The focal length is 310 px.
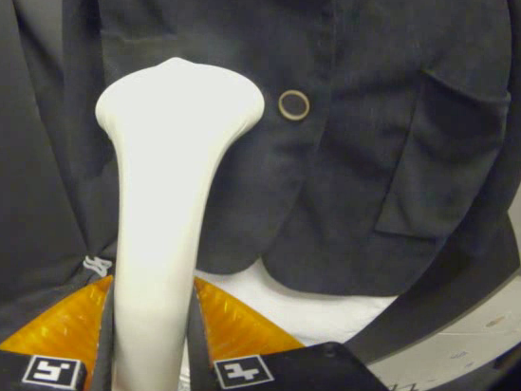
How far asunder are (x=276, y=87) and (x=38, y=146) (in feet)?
2.937

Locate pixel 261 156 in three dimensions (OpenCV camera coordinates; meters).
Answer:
(0.001, -0.032, 0.225)

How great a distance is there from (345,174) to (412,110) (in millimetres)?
80

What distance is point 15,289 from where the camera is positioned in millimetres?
898

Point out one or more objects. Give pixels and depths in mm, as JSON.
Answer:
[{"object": "white garment steamer", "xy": [162, 191], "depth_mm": 121}, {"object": "black jacket", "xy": [204, 2], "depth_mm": 173}]

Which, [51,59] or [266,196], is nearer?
[266,196]

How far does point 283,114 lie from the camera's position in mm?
207

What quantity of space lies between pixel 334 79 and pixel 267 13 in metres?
0.070

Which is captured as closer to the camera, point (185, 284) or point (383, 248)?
point (185, 284)

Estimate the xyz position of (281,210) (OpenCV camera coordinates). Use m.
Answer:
(0.018, 0.015, 0.249)

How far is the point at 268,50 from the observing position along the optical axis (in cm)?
18.8

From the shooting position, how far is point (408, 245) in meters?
0.250

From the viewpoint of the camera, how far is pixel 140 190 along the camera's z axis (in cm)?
12.0

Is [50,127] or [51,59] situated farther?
[50,127]

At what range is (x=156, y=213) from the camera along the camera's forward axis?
11.8 cm

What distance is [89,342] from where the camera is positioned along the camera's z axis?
0.081 metres

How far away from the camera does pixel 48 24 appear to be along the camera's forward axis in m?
0.515

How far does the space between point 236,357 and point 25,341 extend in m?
0.070
